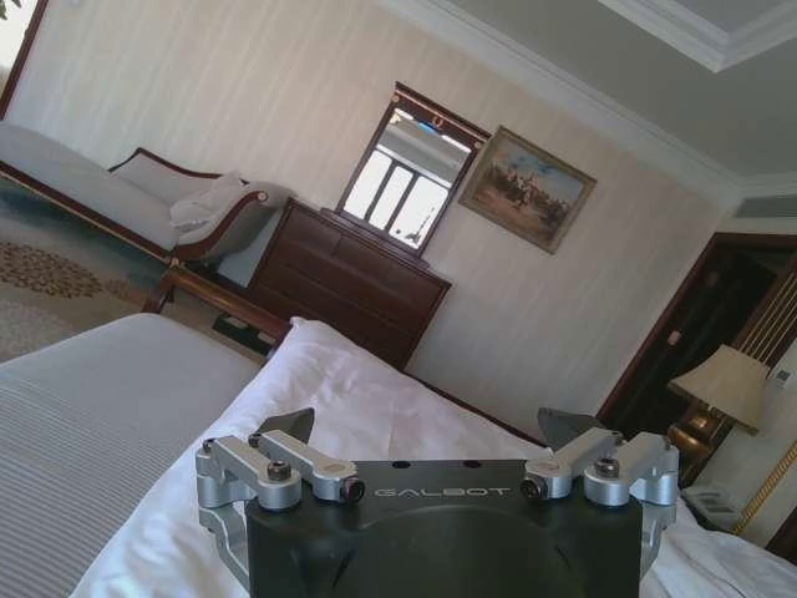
(1) Q: distance between the painting at pixel column 521, row 187 and the dark dresser at pixel column 321, row 270, in m? Roughly is fine.
Solution: 1.5
(2) The painting: how wide, in m? Roughly is fine.
Solution: 0.8
(3) depth of the painting
(in m) Roughly is fine.
Solution: 3.5
(4) So how far away from us is the dark dresser in this picture, in m? Roughly is fine.
Solution: 3.1
